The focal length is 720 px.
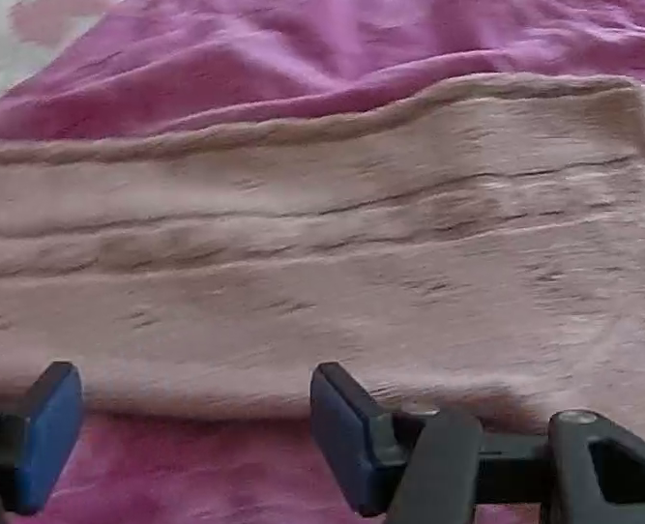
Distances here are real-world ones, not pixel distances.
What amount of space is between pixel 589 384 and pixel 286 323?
99 millimetres

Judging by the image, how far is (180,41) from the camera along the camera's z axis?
1.076 feet

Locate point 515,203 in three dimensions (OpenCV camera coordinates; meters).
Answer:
(0.073, -0.021, 0.264)

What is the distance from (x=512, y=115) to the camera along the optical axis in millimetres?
292

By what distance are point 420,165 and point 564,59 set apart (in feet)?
0.40

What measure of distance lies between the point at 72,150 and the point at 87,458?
0.13 m

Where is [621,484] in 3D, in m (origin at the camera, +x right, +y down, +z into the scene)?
(0.041, 0.030, 0.088)

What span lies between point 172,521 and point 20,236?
0.12m

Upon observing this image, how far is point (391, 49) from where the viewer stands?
344 millimetres

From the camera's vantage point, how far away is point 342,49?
13.26 inches

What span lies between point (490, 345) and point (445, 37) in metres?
0.18

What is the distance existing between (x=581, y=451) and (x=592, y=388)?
134 millimetres

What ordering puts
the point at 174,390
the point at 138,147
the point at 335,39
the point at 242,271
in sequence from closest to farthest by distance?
1. the point at 174,390
2. the point at 242,271
3. the point at 138,147
4. the point at 335,39

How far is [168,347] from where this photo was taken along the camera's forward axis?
22.1 cm

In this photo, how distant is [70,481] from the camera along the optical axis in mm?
192

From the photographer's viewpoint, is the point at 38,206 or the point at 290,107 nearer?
the point at 38,206

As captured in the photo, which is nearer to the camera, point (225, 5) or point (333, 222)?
point (333, 222)

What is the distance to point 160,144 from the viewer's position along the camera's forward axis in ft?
0.91

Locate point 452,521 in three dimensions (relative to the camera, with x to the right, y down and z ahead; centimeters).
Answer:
(1.5, 2.9, 7.6)

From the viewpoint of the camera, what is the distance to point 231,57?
0.31 metres

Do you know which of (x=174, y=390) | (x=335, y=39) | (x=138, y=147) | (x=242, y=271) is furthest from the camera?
(x=335, y=39)

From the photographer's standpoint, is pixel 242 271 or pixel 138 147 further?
pixel 138 147

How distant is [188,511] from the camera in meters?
0.19
